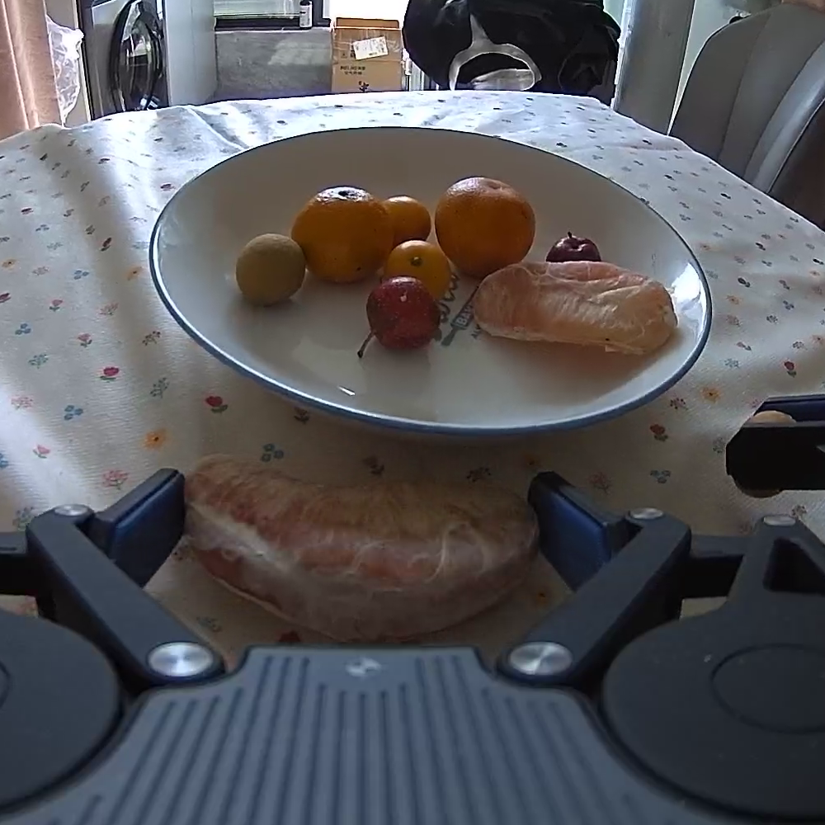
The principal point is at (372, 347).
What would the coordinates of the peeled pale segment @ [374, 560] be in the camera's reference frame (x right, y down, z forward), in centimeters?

(0.3, 4.6, 11.8)

